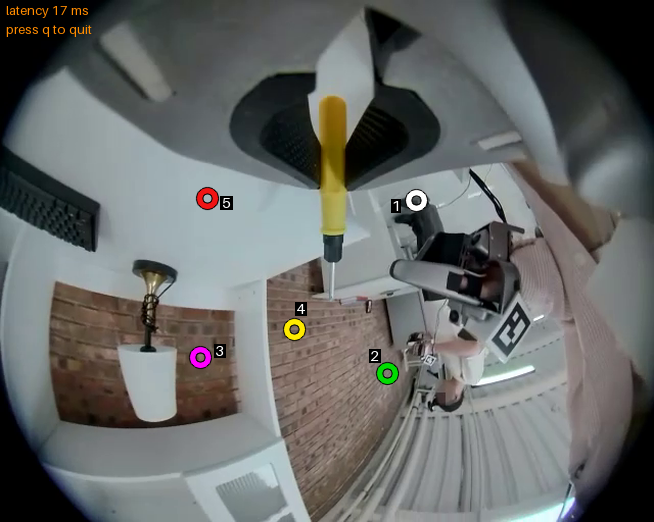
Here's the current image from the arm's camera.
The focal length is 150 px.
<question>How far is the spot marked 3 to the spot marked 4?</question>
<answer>The distance is about 0.513 m.</answer>
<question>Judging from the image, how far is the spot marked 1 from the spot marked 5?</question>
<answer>I'd say 1.526 m.</answer>
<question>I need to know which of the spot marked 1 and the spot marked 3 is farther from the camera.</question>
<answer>The more distant is the spot marked 1.</answer>
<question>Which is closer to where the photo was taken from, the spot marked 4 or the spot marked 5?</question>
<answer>Going with the spot marked 5.</answer>
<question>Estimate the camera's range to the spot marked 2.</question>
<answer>Estimated at 1.750 m.</answer>
